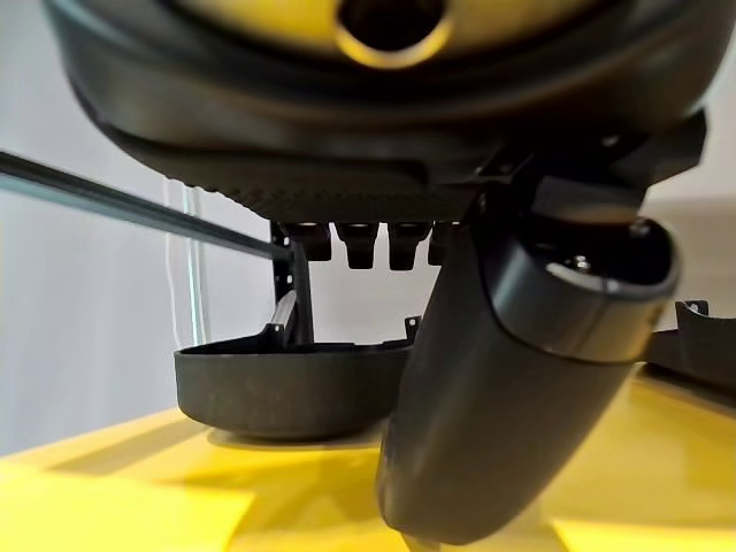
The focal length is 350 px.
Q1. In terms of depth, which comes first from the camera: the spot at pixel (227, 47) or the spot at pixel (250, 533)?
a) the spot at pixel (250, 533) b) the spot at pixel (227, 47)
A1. b

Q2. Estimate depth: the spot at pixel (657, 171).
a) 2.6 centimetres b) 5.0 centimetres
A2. b

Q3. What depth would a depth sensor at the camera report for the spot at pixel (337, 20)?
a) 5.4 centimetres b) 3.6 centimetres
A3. b

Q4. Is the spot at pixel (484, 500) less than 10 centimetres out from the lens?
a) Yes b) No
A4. a

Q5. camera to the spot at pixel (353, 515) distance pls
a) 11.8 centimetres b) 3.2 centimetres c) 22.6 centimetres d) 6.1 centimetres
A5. a

